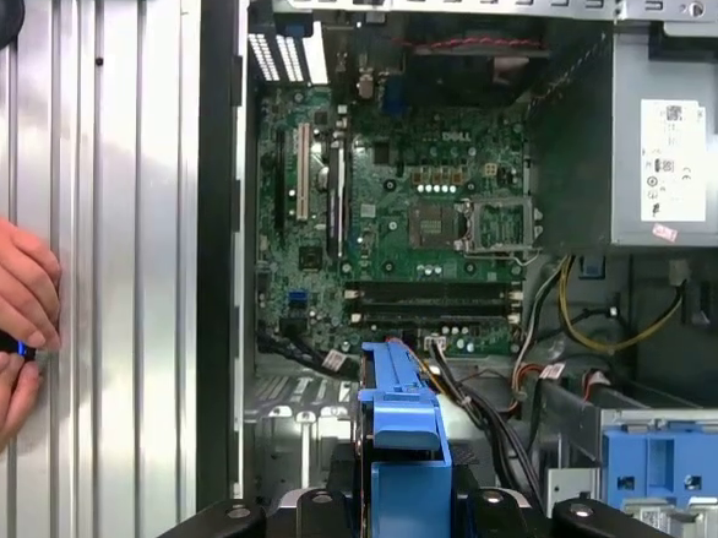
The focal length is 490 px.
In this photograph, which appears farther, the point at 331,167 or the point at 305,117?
the point at 305,117

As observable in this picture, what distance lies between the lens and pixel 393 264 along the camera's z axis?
1.465 ft

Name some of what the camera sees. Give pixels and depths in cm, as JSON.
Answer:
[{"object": "motherboard", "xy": [407, 212], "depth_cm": 44.7}, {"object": "disk", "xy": [401, 451], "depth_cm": 13.0}, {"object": "blue latch", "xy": [670, 463], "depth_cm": 29.5}]

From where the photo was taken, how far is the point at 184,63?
47.0 cm

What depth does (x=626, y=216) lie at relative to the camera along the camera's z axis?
308mm

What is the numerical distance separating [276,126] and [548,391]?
1.069 feet

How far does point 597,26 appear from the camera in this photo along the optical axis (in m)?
0.306

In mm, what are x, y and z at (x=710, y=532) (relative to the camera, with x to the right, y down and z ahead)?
(227, 170, 303)

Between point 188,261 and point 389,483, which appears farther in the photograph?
point 188,261

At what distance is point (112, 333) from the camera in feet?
1.518

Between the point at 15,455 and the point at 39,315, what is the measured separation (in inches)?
5.72

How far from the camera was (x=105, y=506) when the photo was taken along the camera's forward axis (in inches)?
18.06

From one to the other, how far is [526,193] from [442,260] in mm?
101

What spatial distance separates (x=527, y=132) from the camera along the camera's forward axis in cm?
45.5

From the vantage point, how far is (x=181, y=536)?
9.6 cm

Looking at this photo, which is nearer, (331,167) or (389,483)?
(389,483)

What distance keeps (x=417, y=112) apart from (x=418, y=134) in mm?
21

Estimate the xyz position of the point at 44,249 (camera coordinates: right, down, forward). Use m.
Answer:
(-0.289, -0.018, 0.448)
